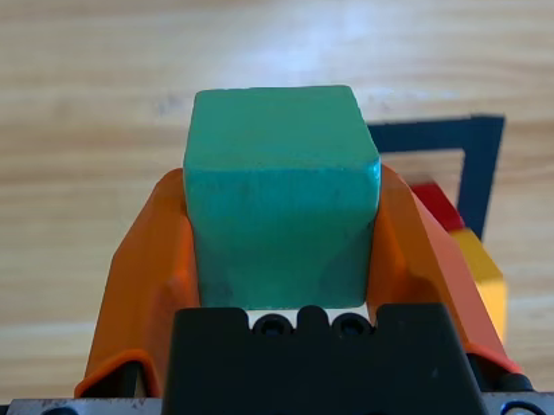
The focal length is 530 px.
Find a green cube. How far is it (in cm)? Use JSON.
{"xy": [281, 161], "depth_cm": 11.3}
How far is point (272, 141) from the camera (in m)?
0.12
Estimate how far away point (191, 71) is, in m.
0.27
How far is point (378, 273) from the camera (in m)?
0.12
